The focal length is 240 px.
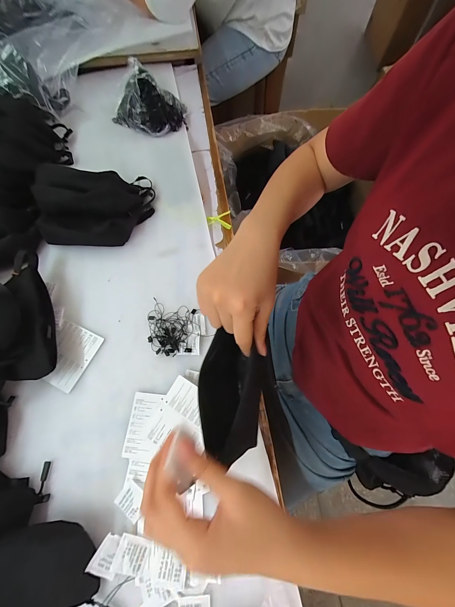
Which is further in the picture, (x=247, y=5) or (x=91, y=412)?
(x=247, y=5)

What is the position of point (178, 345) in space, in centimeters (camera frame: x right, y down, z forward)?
(-8.3, 7.1, 40.8)

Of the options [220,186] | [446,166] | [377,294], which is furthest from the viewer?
[220,186]

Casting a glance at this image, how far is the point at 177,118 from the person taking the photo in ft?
1.865

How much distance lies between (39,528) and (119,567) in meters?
0.113

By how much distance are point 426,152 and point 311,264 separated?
451mm

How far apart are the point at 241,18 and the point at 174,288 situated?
982 mm

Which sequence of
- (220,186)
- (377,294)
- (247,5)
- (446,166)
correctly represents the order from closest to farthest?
(446,166) < (377,294) < (220,186) < (247,5)

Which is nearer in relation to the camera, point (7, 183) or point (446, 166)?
point (446, 166)

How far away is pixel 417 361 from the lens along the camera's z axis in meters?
0.211

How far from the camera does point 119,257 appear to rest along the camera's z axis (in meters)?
0.472

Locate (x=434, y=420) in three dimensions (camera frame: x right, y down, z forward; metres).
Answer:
(0.192, 0.108, 0.222)

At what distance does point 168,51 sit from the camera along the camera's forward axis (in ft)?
2.028

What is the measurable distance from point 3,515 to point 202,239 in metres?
0.497

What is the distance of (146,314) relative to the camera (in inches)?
17.04

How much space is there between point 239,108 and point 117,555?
4.845ft

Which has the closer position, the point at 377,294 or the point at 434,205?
the point at 434,205

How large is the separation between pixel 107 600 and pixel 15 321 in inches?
15.82

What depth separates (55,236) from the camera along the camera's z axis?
459mm

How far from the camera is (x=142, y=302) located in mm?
442

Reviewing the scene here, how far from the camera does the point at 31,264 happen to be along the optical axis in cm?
43.2

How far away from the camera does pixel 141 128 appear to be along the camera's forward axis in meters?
0.566

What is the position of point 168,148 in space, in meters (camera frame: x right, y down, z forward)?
(-0.131, -0.345, 0.534)
